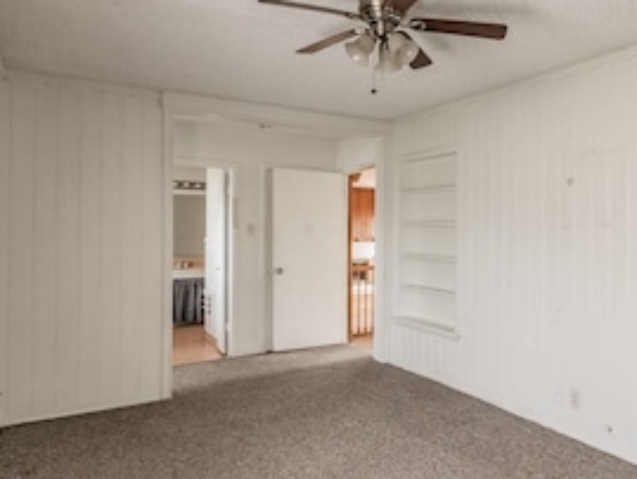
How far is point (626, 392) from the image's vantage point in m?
3.03

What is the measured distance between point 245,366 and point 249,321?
0.63 m

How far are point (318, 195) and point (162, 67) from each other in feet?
8.82

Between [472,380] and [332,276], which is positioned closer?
[472,380]

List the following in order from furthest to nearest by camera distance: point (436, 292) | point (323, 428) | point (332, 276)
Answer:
1. point (332, 276)
2. point (436, 292)
3. point (323, 428)

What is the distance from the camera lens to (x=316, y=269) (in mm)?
6366

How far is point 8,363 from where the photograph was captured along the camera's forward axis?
428 cm

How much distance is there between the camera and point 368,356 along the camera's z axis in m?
5.82

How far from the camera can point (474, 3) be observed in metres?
2.55

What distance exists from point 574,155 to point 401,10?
5.77 ft

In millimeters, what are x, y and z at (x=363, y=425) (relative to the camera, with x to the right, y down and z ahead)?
(346, 1228, 3832)

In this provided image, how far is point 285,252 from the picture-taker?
6204 millimetres

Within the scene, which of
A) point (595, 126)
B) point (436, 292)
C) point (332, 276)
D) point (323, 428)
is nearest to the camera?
point (595, 126)

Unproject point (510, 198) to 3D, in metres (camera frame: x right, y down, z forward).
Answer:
(1.41, -0.30, 3.92)

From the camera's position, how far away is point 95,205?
4.44 m

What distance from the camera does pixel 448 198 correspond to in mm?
4855

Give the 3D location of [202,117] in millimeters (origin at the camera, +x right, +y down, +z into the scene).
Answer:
(-834, -964, 4741)

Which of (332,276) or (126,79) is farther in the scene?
(332,276)

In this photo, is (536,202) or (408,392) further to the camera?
(408,392)

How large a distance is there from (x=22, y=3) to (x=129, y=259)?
78.8 inches

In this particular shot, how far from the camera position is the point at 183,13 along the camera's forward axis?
2.94m

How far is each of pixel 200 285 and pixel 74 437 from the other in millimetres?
4420

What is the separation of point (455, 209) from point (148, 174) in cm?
239
